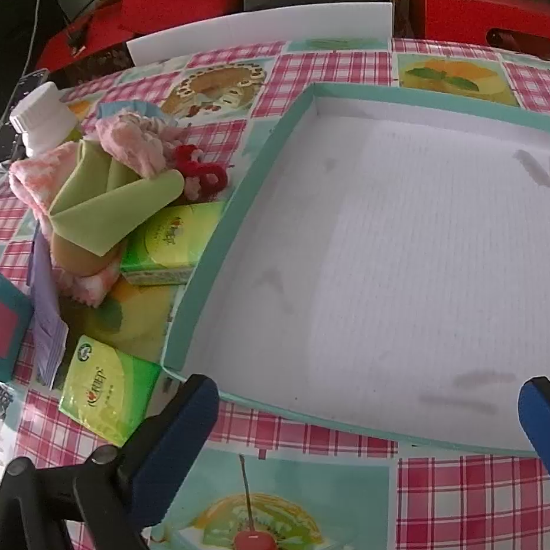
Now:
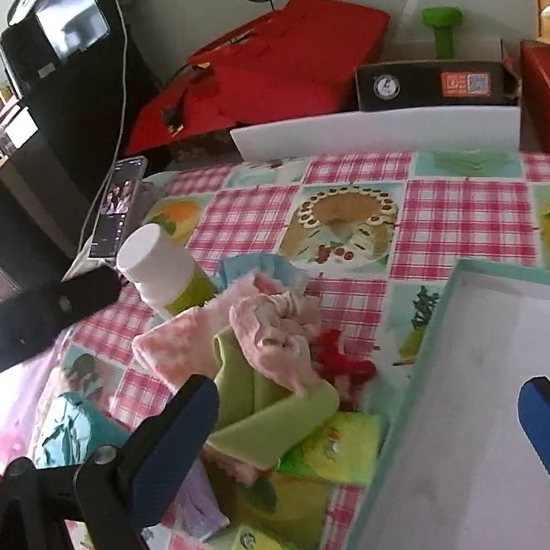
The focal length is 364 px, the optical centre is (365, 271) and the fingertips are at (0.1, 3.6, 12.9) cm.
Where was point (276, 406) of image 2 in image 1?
[123, 187]
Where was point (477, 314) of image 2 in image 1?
[329, 132]
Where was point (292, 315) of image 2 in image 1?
[153, 131]
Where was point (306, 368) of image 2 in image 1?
[155, 154]
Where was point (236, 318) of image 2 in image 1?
[101, 124]
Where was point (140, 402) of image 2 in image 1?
[15, 266]
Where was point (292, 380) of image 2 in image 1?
[139, 158]
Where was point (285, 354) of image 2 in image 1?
[135, 131]
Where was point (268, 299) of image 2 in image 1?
[133, 115]
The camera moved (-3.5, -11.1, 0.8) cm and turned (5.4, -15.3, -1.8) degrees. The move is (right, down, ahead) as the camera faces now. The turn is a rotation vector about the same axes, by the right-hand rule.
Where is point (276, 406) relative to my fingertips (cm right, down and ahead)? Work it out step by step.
Match in image 1: (123, 187)
Lens distortion: too large to triangulate
Estimated depth ≈ 19.4 cm
Right of the camera ≈ -5.1 cm
Down from the camera ≈ 7.7 cm
From the fingertips = (right, down, depth) − fingertips = (-5.1, 7.7, 19.4) − (0.1, 3.6, 12.9) = (-5.2, 4.1, 6.5) cm
Is that point where the fingertips would close? no
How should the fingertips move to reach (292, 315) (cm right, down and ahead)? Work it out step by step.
Match in image 1: (153, 131)
Lens distortion: too large to triangulate
Estimated depth ≈ 24.5 cm
Right of the camera = (x − centre x) × depth ÷ focal length = (292 − 365) × 24.5 ÷ 364 = -4.9 cm
Down from the camera = (y − centre y) × depth ÷ focal length = (315 − 271) × 24.5 ÷ 364 = 3.0 cm
From the fingertips = (right, down, depth) − fingertips = (-4.9, 3.0, 24.5) − (0.1, 3.6, 12.9) = (-5.0, -0.6, 11.6) cm
Is that point where the fingertips would close? no
